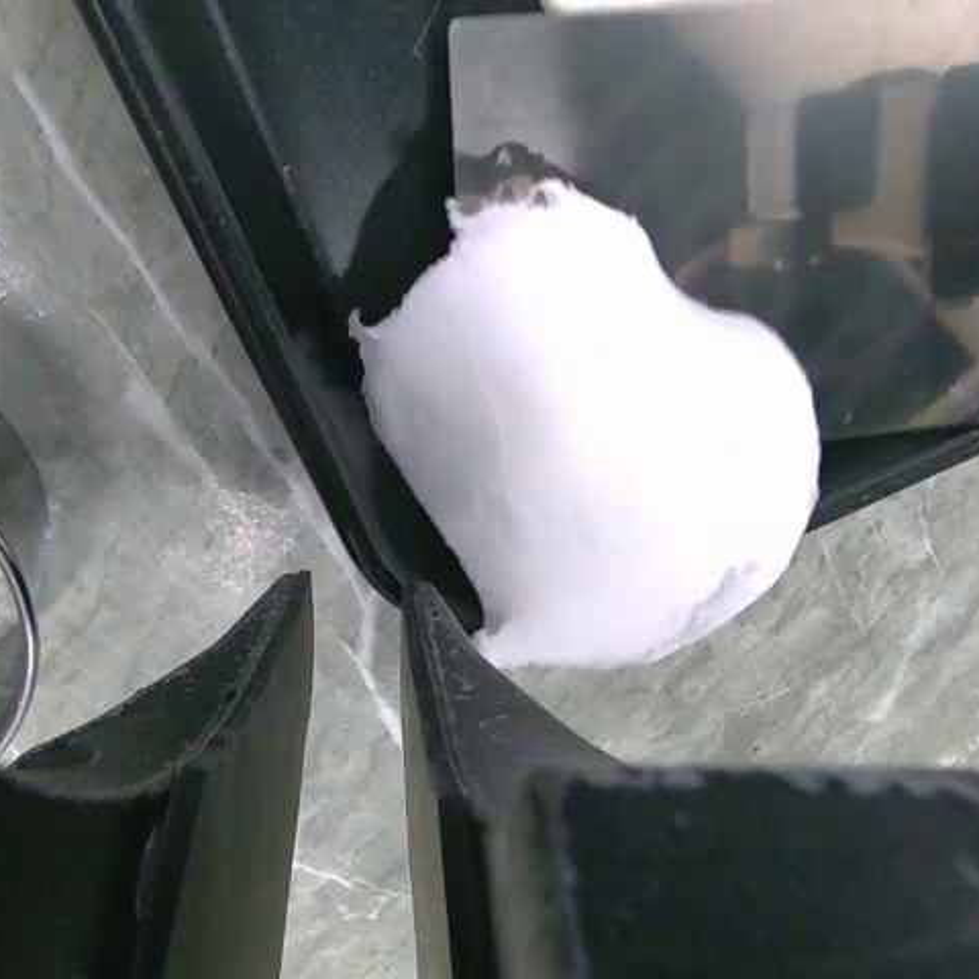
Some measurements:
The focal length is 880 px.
Left/right offset of the dough seen at column 594, row 439 with respect to the end effector? Tell me briefly.
=> Around 3.6 centimeters right.
How far past the fingertips, in the pointing direction, is the dough seen at column 594, row 439? Tell me briefly.
=> 1.0 centimeters or so.
